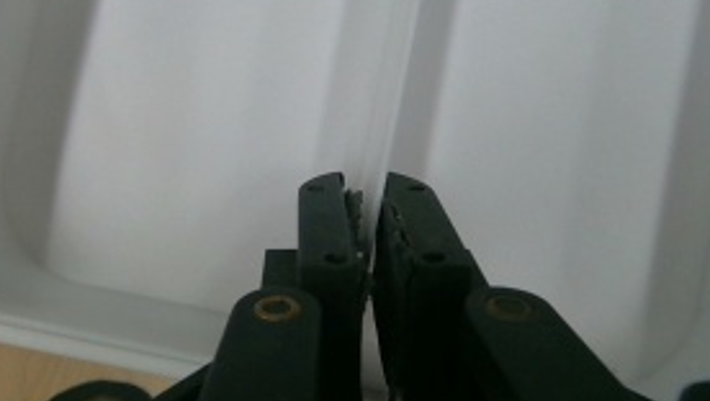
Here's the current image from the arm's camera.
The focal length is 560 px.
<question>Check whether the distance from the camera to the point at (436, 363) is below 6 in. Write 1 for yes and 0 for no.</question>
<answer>1</answer>
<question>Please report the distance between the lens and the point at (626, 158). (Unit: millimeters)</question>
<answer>192 mm.</answer>
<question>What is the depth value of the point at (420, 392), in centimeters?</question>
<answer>8.1 cm.</answer>
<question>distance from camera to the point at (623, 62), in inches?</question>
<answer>7.5 in.</answer>
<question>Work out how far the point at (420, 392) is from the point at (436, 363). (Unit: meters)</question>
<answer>0.005 m.</answer>
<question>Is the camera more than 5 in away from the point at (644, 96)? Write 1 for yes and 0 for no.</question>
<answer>1</answer>
